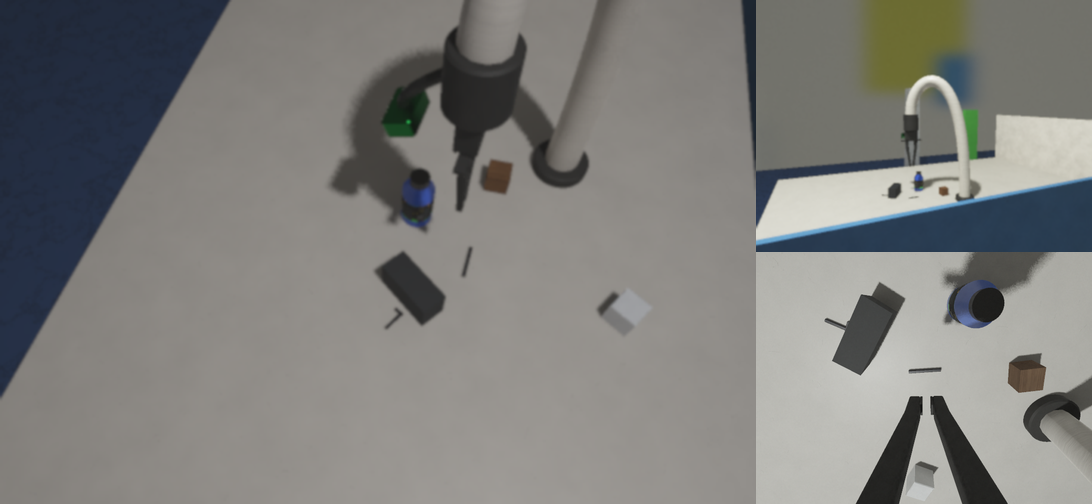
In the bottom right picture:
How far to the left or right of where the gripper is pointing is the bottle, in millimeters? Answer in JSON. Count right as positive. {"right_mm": 46}
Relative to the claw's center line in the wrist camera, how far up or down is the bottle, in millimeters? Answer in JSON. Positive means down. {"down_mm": -74}
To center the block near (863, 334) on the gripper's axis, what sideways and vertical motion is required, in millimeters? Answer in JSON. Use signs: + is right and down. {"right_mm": -75, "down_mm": -42}
